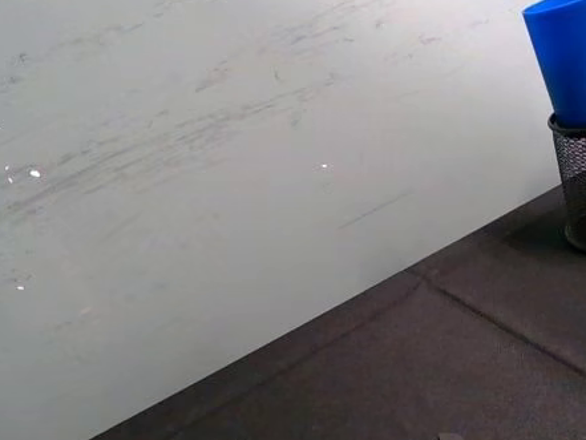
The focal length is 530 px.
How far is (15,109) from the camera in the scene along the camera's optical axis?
59.4 centimetres

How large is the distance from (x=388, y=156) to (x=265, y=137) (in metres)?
0.175

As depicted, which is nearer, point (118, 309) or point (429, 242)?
point (118, 309)

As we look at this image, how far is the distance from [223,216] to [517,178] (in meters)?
0.450

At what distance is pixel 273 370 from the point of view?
0.405 metres

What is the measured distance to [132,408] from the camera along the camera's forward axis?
720 millimetres

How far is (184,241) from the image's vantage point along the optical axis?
0.680 metres

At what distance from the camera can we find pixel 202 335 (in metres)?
0.720

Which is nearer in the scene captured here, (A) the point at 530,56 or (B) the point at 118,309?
(B) the point at 118,309

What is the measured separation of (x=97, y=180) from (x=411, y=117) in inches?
16.25

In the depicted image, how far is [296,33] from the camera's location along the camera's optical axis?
2.136 ft

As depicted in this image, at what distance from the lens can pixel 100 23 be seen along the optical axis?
594 mm

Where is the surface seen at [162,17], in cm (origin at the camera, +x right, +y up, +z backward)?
(-14.7, 22.7, -60.9)

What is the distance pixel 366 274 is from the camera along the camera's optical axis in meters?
0.764

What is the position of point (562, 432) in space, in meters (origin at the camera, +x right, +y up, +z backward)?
(0.138, -0.109, -0.255)

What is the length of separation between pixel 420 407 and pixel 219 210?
42.9 centimetres

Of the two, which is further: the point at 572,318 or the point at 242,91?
the point at 242,91

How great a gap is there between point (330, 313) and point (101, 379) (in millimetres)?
405

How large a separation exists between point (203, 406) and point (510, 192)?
59.7 cm

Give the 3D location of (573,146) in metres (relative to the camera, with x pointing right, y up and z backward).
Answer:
(0.195, 0.051, -0.359)

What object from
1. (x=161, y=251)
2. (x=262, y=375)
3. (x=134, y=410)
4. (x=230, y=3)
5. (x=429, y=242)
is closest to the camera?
(x=262, y=375)

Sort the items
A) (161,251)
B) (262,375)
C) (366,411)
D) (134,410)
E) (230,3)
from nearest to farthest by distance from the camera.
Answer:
1. (366,411)
2. (262,375)
3. (230,3)
4. (161,251)
5. (134,410)

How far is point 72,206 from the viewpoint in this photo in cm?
63.4
